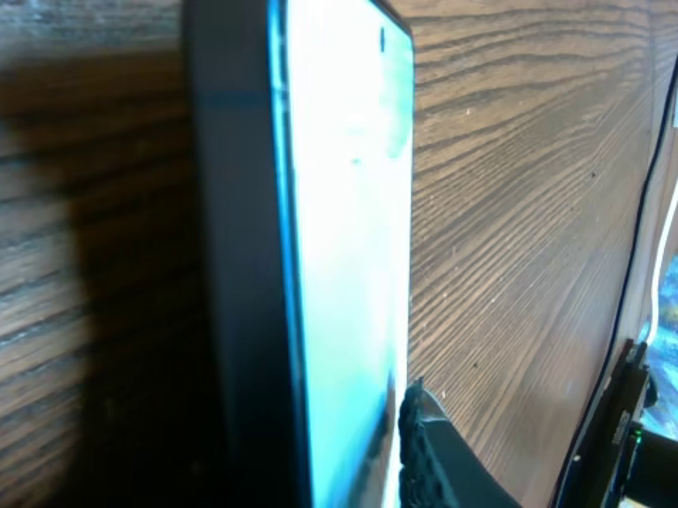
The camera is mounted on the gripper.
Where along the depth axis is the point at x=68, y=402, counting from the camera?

About 6.2 cm

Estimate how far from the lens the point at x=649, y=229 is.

About 48.4 cm

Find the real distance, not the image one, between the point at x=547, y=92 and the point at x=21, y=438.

About 19.3 cm

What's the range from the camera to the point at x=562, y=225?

About 23.2 cm

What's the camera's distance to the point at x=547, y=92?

About 17.9 cm

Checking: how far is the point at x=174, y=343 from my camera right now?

About 7.3 cm

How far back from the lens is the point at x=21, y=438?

About 5.8 cm

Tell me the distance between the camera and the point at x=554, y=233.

About 22.2 cm

